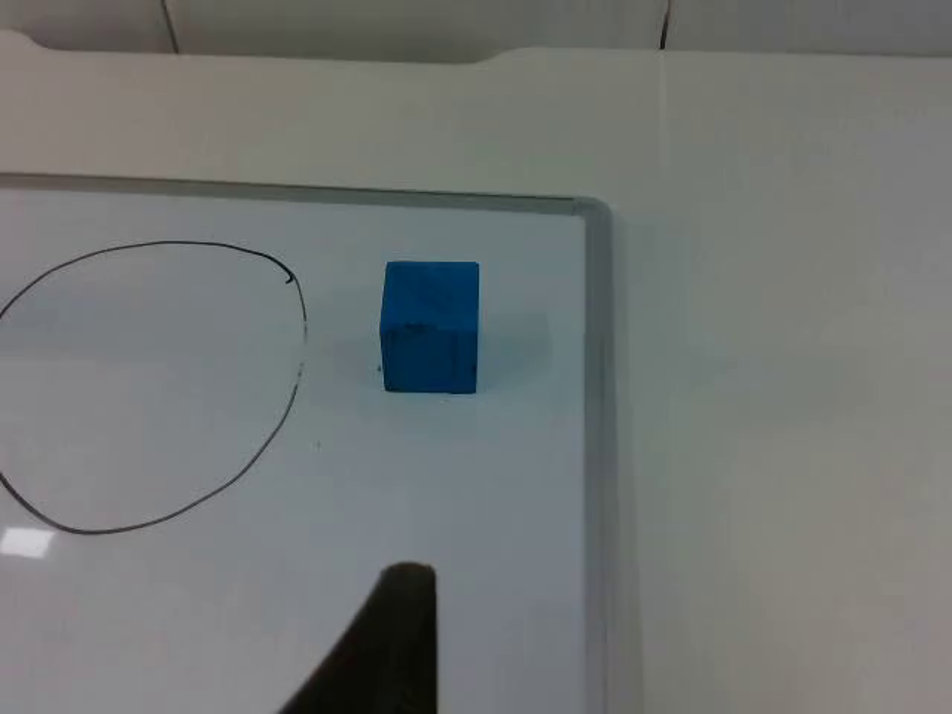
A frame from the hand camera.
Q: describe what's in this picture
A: A blue cube sits on a white board with a grey border next to a hand-drawn black loop, with a dark gripper finger at the bottom and a pale surface around the board.
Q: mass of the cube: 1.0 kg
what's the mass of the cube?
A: The cube's mass is 1.0 kg.
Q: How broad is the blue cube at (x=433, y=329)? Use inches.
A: 1.9 in
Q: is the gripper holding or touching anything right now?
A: No, the gripper isn't holding or touching any object.
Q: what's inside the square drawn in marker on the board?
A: It's a rounded loop, not a square, and the visible part is empty.
